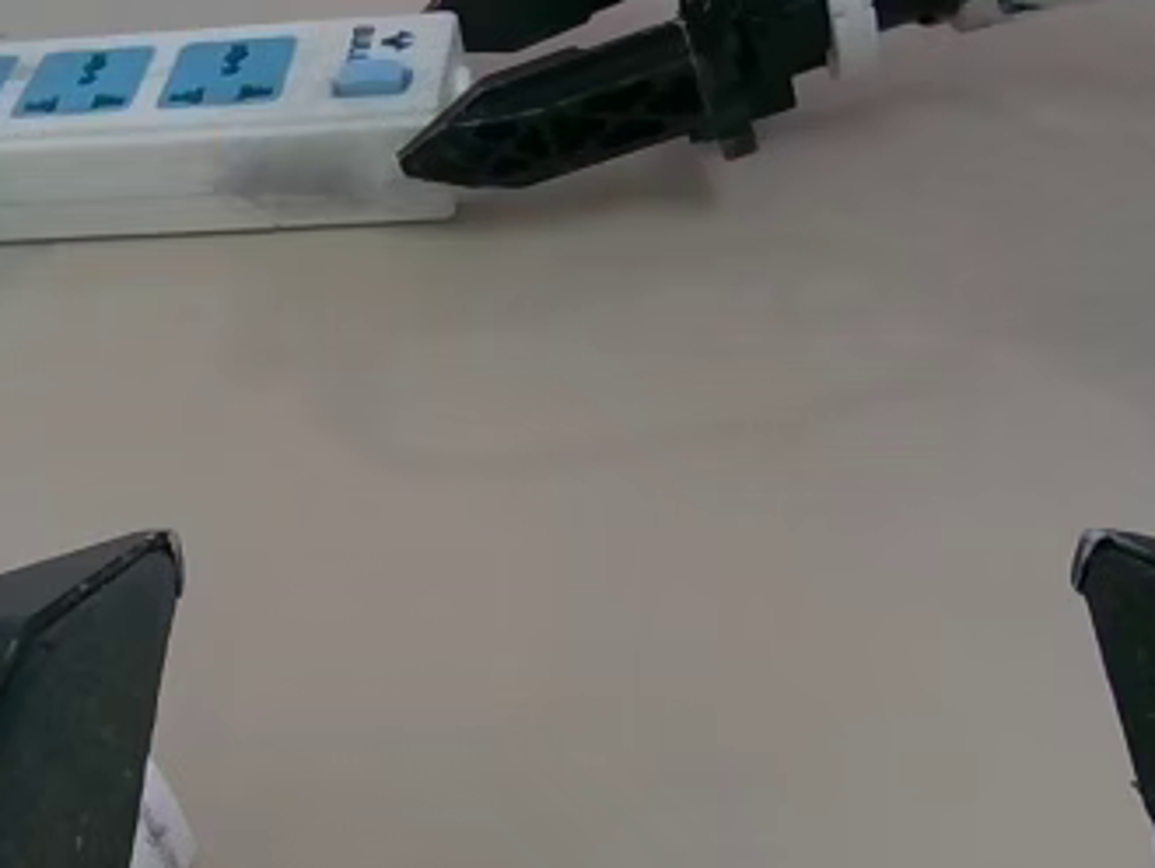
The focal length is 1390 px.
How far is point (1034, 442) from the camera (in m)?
0.289
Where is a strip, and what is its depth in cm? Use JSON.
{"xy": [127, 131], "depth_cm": 35.3}
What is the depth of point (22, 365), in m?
0.341
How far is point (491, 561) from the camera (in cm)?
28.1
